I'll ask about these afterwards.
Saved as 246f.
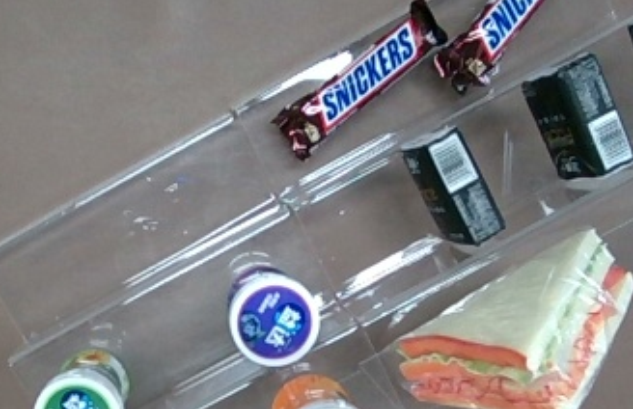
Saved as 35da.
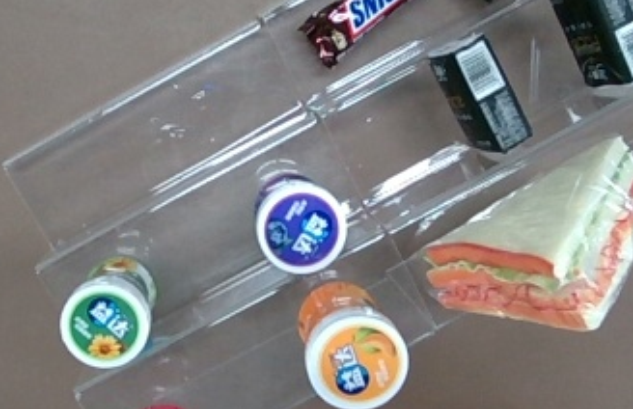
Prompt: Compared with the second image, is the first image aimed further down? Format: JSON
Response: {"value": "no"}

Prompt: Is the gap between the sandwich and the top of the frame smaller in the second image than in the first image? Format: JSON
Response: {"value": "yes"}

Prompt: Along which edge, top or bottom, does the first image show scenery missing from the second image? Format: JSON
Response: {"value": "top"}

